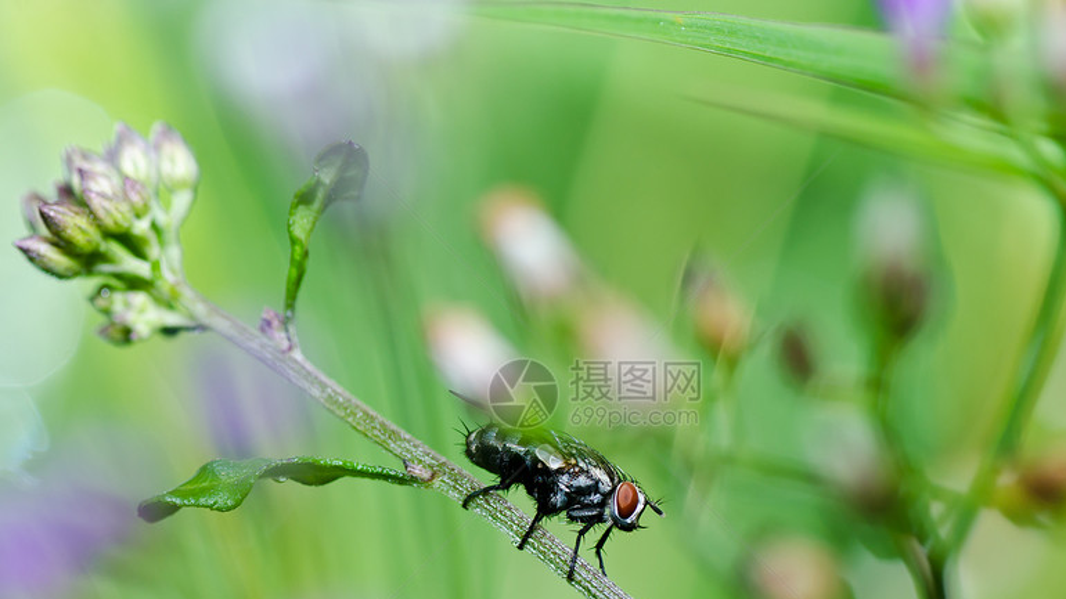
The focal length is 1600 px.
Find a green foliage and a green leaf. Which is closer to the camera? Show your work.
Green foliage: pixel (245, 477), depth ≈ 5.4 cm
Green leaf: pixel (888, 133), depth ≈ 7.9 cm
Compare the depths: 5.4 < 7.9
Closer: green foliage
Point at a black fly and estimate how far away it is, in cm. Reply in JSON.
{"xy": [559, 482], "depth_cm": 6.3}
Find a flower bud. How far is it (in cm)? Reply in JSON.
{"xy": [895, 260], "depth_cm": 7.2}
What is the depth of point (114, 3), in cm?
11.7
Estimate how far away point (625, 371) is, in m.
0.080
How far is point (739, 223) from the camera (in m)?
0.110
